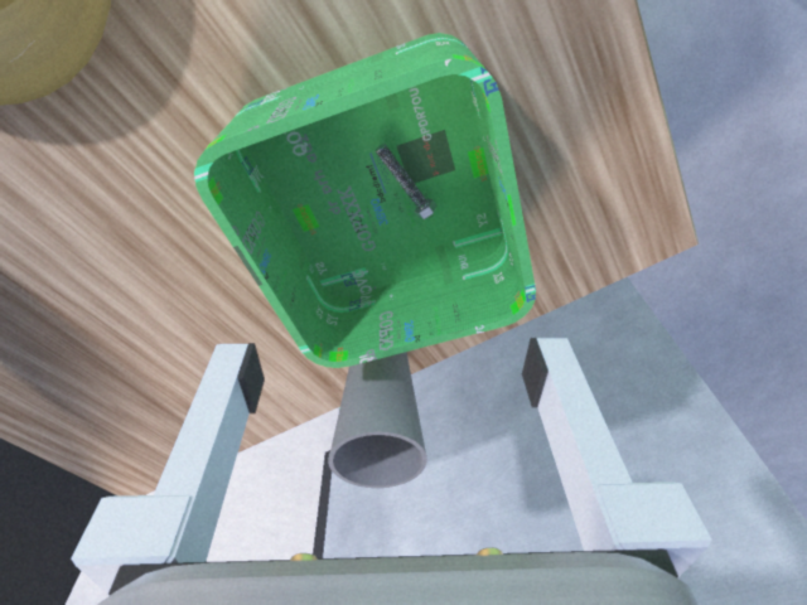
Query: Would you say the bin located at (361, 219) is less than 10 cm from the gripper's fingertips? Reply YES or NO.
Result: NO
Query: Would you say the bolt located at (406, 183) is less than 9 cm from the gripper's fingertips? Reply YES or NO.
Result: NO
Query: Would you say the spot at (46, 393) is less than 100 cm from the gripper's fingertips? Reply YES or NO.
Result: YES
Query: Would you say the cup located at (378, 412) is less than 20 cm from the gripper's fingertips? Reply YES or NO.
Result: YES
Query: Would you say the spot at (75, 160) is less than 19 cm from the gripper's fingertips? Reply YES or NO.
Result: NO
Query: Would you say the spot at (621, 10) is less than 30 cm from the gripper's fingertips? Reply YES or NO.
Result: YES
